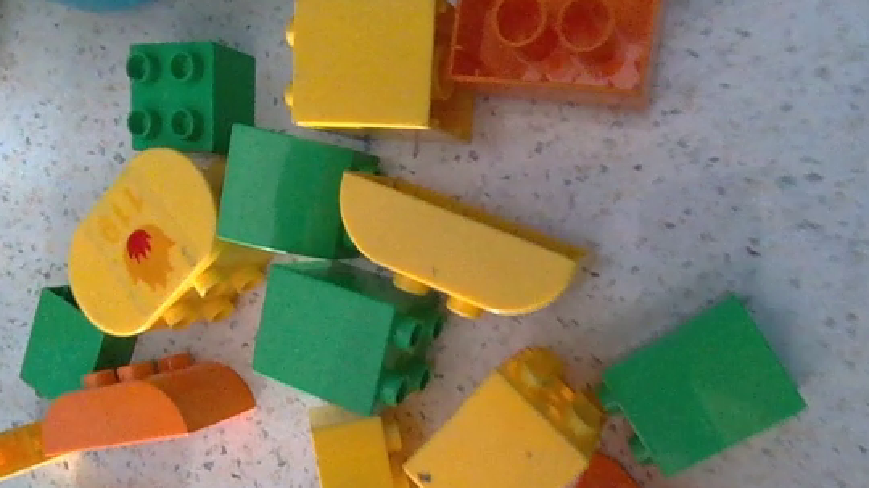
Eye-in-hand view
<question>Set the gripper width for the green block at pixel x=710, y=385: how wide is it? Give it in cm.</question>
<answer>Around 3.8 centimeters</answer>
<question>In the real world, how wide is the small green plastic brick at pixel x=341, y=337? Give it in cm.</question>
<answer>Around 4.8 centimeters</answer>
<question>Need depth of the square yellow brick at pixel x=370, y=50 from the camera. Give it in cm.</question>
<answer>Around 15.2 centimeters</answer>
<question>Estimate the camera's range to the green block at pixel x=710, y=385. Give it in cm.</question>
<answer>Around 15.2 centimeters</answer>
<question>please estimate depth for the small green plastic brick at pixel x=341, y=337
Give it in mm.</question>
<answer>Around 165 millimeters</answer>
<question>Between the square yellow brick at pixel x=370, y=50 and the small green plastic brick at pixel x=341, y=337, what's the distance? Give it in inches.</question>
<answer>Around 2.8 inches</answer>
